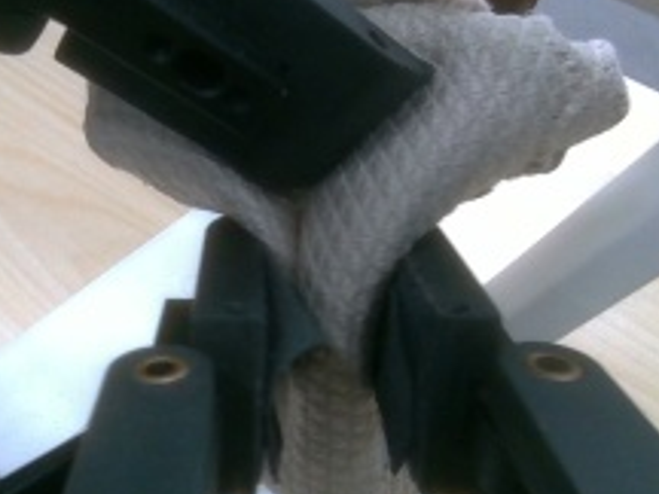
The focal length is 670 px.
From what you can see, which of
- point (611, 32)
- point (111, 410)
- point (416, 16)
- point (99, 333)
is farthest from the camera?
point (611, 32)

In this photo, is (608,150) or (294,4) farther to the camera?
(608,150)

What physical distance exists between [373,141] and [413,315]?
0.02 meters

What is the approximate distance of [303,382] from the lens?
0.296ft

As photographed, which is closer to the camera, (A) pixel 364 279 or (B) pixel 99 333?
(A) pixel 364 279

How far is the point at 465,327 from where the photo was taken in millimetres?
72

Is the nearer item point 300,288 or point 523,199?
point 300,288

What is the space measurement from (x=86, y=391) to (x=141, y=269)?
1.95 inches

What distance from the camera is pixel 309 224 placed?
0.08m

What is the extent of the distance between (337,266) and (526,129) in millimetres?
27

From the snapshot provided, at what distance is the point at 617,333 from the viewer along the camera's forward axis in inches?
10.90

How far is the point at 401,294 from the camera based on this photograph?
0.08 metres

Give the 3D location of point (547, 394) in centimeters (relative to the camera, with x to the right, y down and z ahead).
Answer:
(2.0, 1.4, 6.6)

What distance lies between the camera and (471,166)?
0.08 meters

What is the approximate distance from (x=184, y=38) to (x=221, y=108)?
1.2cm

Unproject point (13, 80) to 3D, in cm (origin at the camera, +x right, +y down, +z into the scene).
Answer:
(-14.7, -7.7, 29.0)

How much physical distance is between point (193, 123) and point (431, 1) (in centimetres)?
3.8

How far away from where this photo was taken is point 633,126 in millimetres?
401

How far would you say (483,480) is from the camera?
7.5cm

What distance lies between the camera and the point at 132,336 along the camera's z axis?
0.651 feet

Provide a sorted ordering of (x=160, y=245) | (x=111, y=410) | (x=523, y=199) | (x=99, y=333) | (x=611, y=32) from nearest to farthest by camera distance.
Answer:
(x=111, y=410)
(x=99, y=333)
(x=160, y=245)
(x=523, y=199)
(x=611, y=32)

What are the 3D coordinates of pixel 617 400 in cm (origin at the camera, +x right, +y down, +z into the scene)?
(2.7, 1.4, 6.6)

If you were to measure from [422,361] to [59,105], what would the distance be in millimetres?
261
